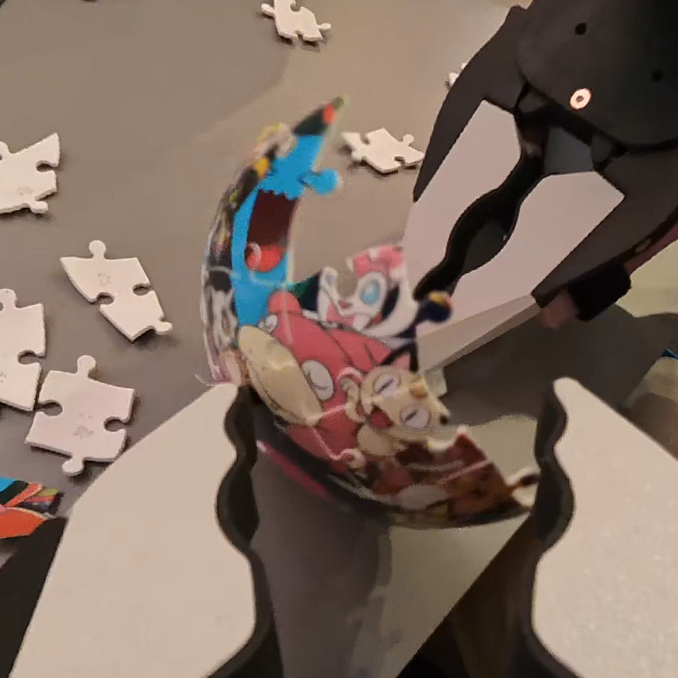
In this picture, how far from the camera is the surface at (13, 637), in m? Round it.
0.07m
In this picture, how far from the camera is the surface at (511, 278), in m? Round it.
0.21m
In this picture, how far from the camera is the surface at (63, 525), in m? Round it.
0.09m
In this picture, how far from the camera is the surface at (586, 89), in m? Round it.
0.21m
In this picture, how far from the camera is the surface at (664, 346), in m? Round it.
0.29m
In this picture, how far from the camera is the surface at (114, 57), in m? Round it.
0.32m
